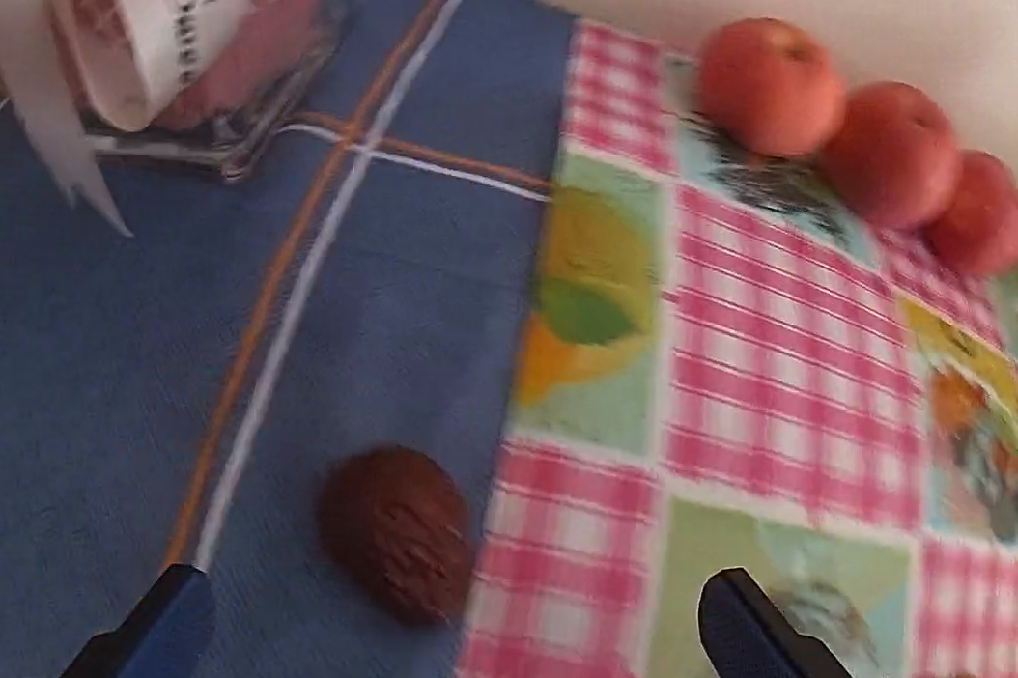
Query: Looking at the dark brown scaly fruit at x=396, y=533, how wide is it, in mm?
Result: 36 mm
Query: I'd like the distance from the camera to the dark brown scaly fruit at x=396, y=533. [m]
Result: 0.129 m
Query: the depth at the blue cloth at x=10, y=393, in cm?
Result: 15.1 cm
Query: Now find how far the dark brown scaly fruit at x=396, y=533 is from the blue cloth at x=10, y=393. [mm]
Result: 134 mm
